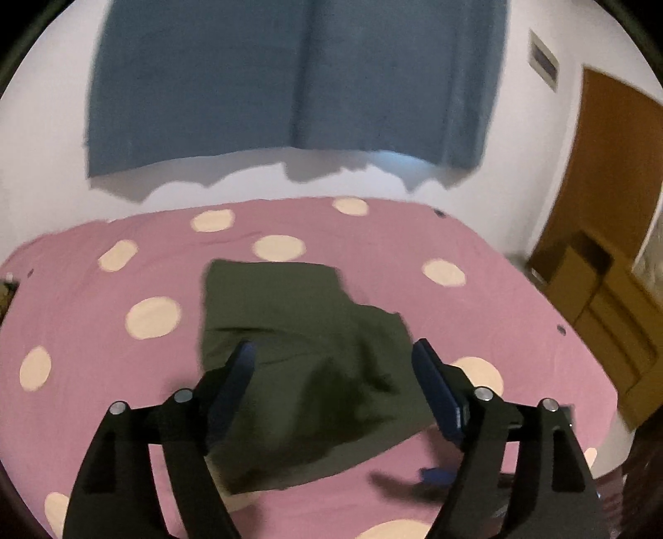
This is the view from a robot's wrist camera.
Is the dark olive-green garment @ <298, 344> further away from the camera than point <421, 268>? Answer yes or no.
no
Can you tell me which is farther away, the blue cloth @ <290, 75> or point <520, 232>?
point <520, 232>
Would you say point <377, 415> or point <219, 75> is farther from the camera?
point <219, 75>
How far apart, point to point, are the blue cloth @ <290, 75> and the dark olive-green garment @ <298, 344> in centimeters? A rough figure will do. Don't use digits.
seventy-one centimetres
Estimate the camera's range to point <139, 306>. [centimeters] A rough figure will do. Don't use digits.
thirty-four centimetres
How far does the camera sit from point <538, 257> in centimeters? A rough figure will do. Don't use digits.
one hundred sixty-nine centimetres
What depth would a depth sensor at the camera report for point <389, 433> in centimeters? A rough figure will do. Don't use digits.
twenty-four centimetres
